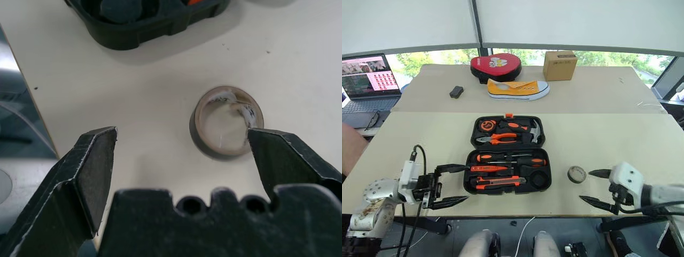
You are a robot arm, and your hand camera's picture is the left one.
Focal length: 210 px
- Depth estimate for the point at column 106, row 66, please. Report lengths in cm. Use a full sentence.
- In camera coordinates, the point at column 106, row 66 has a depth of 16.2 cm.
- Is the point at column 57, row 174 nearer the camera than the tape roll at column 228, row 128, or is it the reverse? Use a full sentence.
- The point at column 57, row 174 and the tape roll at column 228, row 128 differ in depth, and the closer of them is the point at column 57, row 174.
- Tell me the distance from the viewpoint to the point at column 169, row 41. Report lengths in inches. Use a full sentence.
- Seen from the camera, the point at column 169, row 41 lies at a depth of 6.9 in.
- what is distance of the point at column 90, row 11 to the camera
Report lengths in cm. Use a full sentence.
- From the lens, the point at column 90, row 11 is about 16.1 cm away.
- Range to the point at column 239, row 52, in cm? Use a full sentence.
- From where the picture was taken, the point at column 239, row 52 is about 18.0 cm away.
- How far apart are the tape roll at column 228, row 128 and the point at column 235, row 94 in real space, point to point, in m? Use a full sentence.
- The tape roll at column 228, row 128 and the point at column 235, row 94 are 0.028 m apart.
